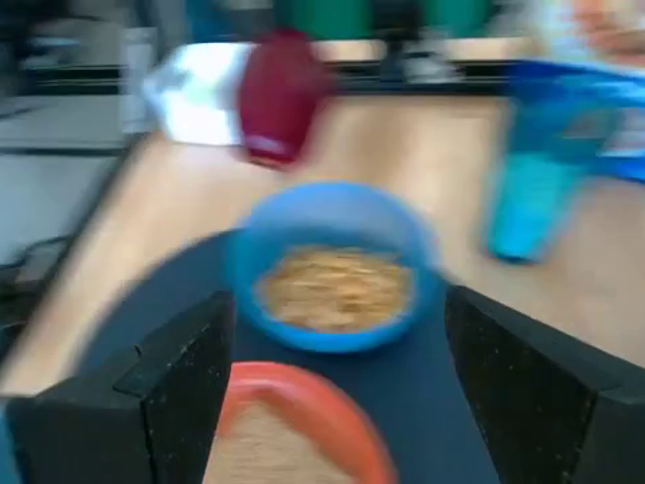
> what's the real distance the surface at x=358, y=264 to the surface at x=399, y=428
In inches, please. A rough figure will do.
5 in
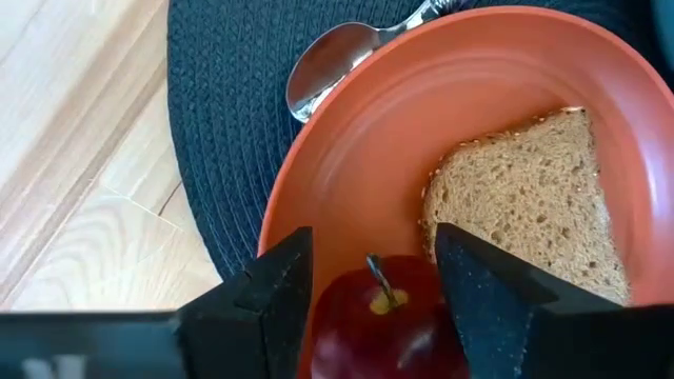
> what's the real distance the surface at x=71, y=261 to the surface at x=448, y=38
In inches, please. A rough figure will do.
7 in
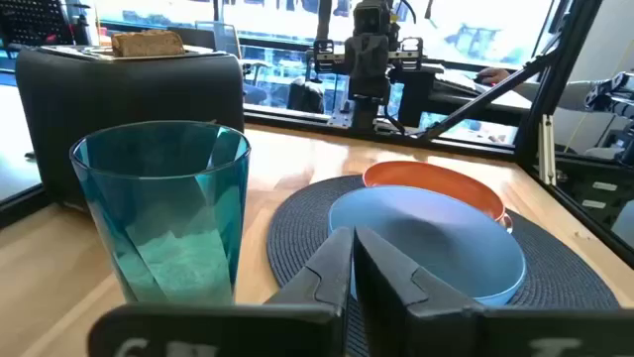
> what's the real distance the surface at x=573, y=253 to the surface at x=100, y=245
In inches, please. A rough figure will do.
22 in
